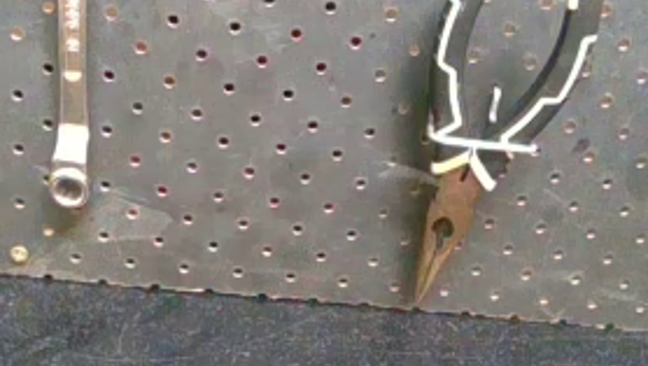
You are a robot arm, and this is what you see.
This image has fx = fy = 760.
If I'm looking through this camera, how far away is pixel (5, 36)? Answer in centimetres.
31.3 cm.

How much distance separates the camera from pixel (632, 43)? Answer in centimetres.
34.1 cm.

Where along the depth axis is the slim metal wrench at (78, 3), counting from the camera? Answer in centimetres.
30.6 cm.

